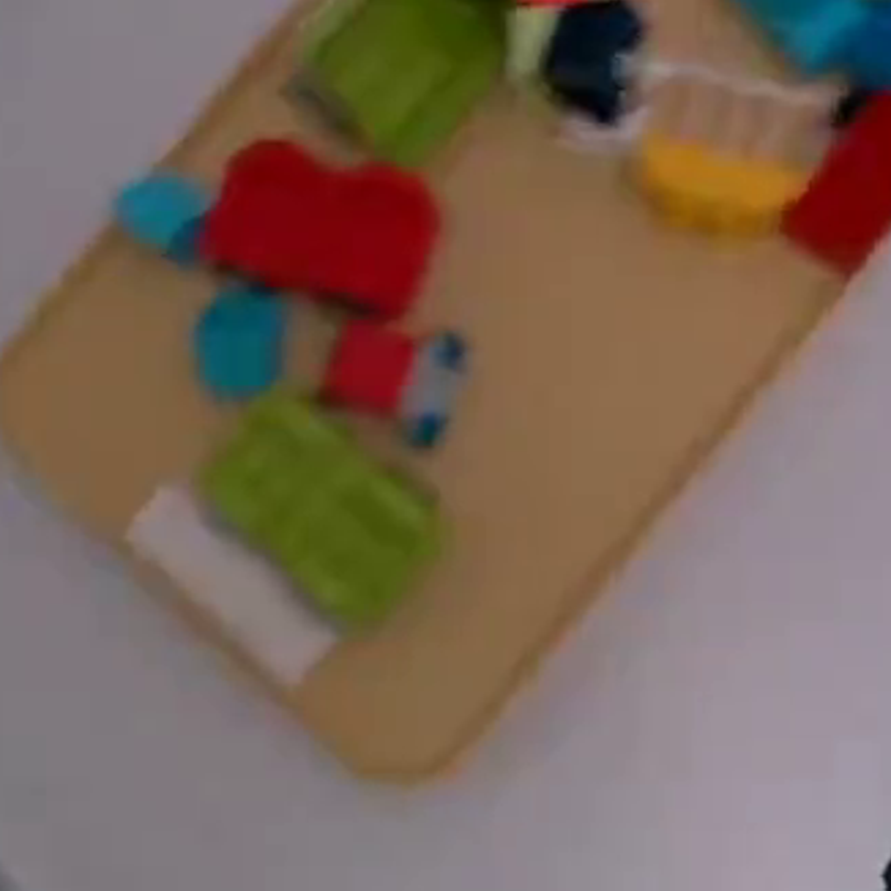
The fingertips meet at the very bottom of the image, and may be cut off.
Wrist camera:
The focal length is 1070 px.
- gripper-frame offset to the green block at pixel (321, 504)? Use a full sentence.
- The gripper should go 0.022 meters to the left, 0.117 meters down and 0.298 meters forward.
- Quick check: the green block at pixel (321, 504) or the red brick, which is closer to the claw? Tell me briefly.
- The green block is closer.
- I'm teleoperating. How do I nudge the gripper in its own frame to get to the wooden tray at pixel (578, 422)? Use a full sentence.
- It's 0.079 meters to the right, 0.092 meters down and 0.321 meters forward in the gripper's frame.
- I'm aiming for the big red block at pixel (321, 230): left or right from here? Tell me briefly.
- It's left for the big red block at pixel (321, 230).
